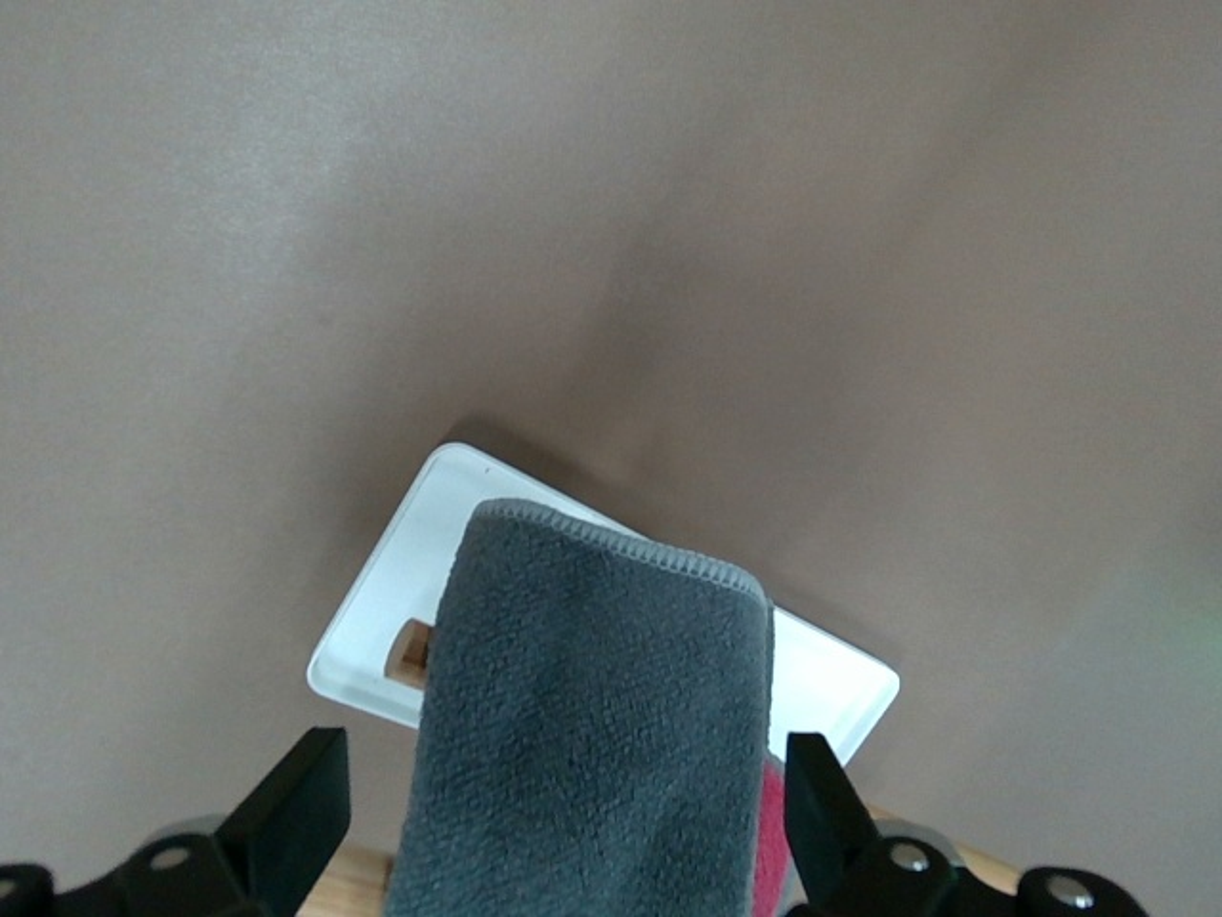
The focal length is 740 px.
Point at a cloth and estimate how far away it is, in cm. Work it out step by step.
Pixel: (592, 749)
Endpoints: (425, 706), (766, 736)
Apparent span = sqrt((766 - 425)**2 + (736 - 706)**2) = 342 px
Real span ~ 7.9 cm
Depth = focal length * real span / apparent span = 740 * 7.9 / 342 = 17.1 cm
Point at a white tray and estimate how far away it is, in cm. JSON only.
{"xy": [833, 688], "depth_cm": 33.5}
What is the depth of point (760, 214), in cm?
26.8
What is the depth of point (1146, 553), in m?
0.374
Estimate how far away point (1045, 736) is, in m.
0.395
